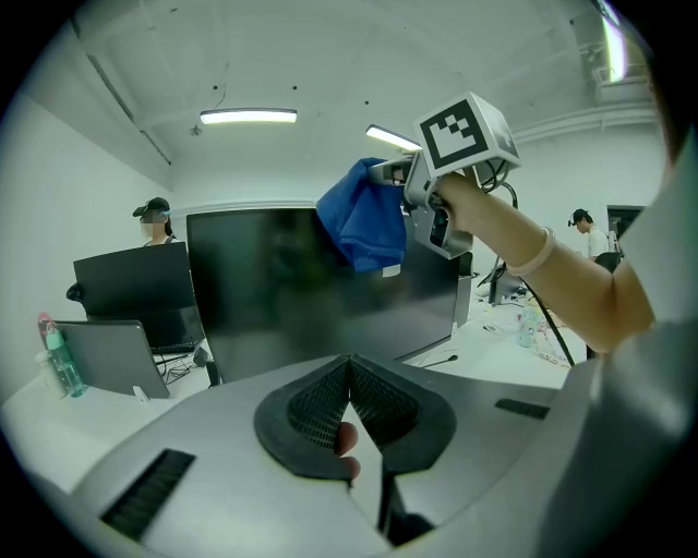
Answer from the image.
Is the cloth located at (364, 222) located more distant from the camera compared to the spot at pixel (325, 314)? no
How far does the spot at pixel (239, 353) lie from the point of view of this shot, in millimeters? approx. 241 millimeters
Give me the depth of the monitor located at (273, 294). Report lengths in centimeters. approx. 25.0 centimeters
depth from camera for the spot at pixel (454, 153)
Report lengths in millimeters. approx. 110 millimeters
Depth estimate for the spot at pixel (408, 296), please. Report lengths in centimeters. approx. 35.6 centimeters
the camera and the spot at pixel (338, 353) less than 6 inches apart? no
